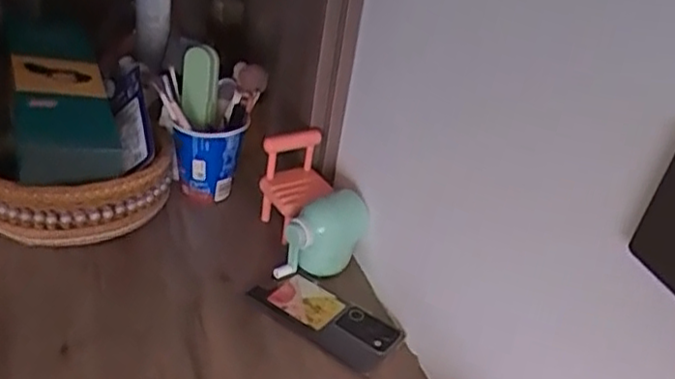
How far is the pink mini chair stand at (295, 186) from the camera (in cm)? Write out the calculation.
Edge pixels: (283, 133), (283, 244)
Physical span across the line of sight ≈ 13.2 cm
Span in pixels = 244 − 133 = 111 px
Focal length ≈ 690 px
Depth = focal length × physical span / span in pixels = 690 × 13.2 / 111 = 82.1 cm
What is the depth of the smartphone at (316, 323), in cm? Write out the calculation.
Edge pixels: (256, 286), (384, 359)
Physical span across the line of sight ≈ 15.6 cm
Span in pixels = √((384 − 256)² + (359 − 286)²) = 147 px
Depth = focal length × physical span / span in pixels = 690 × 15.6 / 147 = 73.2 cm
